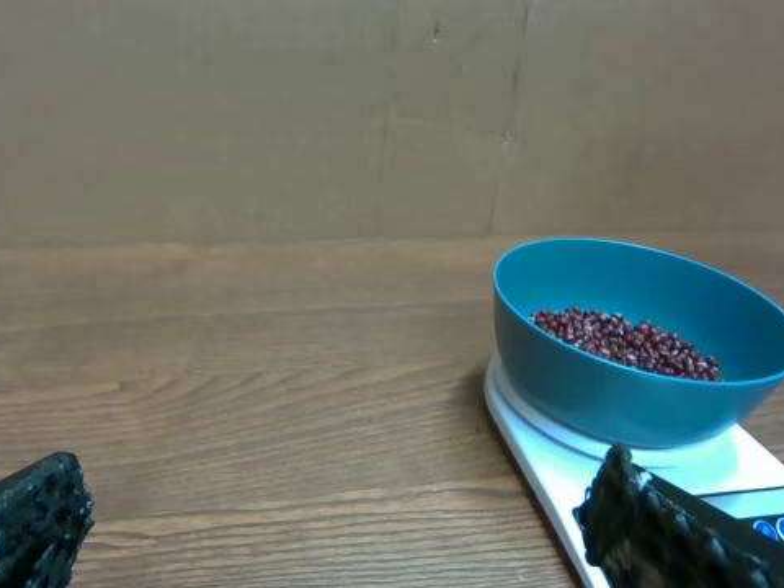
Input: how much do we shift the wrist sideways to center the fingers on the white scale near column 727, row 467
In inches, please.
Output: right 8.9
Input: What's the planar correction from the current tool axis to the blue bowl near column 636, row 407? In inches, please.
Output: right 5.7 and down 3.7
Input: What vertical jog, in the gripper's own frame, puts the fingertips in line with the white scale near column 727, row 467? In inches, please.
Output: down 6.1
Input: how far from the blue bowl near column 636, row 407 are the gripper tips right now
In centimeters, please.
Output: 22.4
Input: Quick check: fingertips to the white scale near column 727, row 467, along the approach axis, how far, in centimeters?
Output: 16.3
